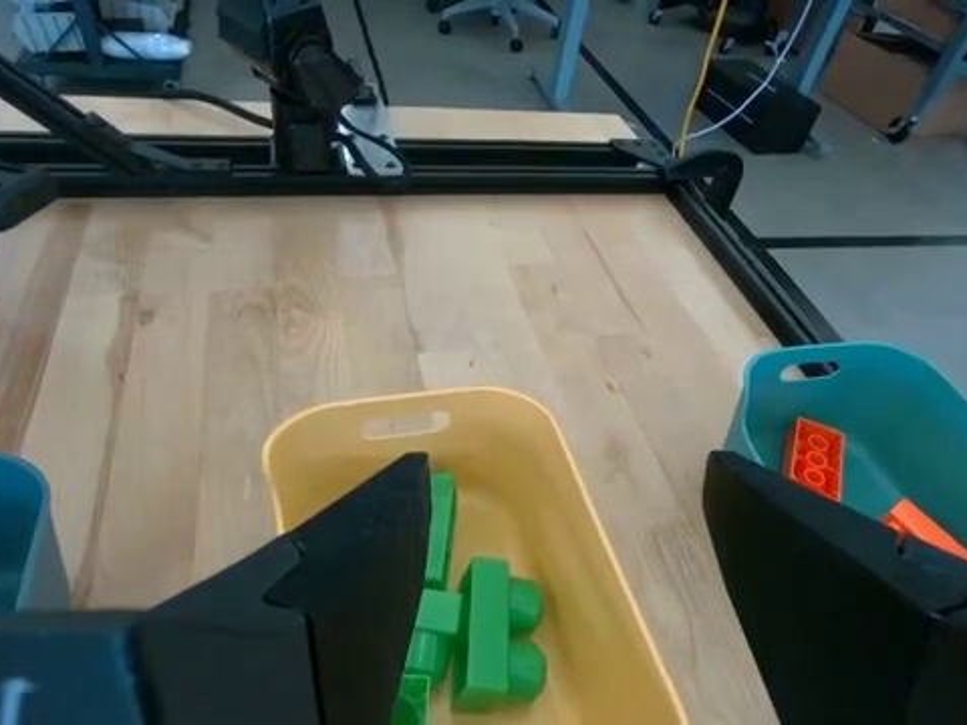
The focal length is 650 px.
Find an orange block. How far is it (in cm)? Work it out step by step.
Location: (816, 442)
Edge pixels: (787, 448), (840, 466)
Size in pixels = sqrt((840 - 787)^2 + (466 - 448)^2) = 56 px
Actual size ≈ 3.6 cm
Distance = focal length * actual size / size in pixels = 650 * 3.6 / 56 = 41.8 cm
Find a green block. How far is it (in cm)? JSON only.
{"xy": [418, 691], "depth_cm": 27.7}
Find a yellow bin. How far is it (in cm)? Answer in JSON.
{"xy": [486, 431], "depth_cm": 35.0}
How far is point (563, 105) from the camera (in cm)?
277.8
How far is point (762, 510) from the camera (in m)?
0.09
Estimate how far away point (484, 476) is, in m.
0.37
